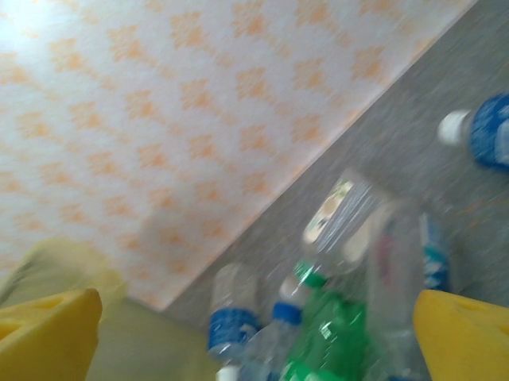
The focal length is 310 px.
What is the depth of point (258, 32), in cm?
46.4
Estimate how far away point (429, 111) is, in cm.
37.9
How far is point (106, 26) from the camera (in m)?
0.45
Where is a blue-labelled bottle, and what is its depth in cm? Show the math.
Location: (234, 309)
Opposite edges: (233, 359), (238, 263)
Size in pixels = √((238 - 233)² + (359 - 263)²) = 96 px
True size ≈ 12.8 cm
Distance = focal length × true size / size in pixels = 310 × 12.8 / 96 = 41.3 cm
